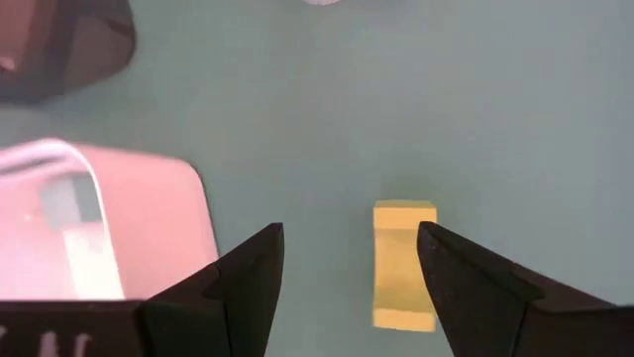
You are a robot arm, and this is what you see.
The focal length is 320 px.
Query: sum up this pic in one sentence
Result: A wrist or gripper camera looks down past two black fingers at a yellow-orange block, with a pink open container to the left and a dark object in the top-left corner.
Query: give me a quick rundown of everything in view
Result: A yellow-orange block lies on a plain grey-green surface, near the black gripper fingers at the bottom of the frame. On the left is a pink open container with something grey and something white showing inside it. A dark brownish object is cut off at the top-left corner, and a bit of something pale pink shows at the top edge.
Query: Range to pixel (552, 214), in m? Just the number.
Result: 0.160
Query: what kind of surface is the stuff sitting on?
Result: A plain, smooth grey-green surface
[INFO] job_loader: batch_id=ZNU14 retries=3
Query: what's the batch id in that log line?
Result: The batch id is ZNU14.
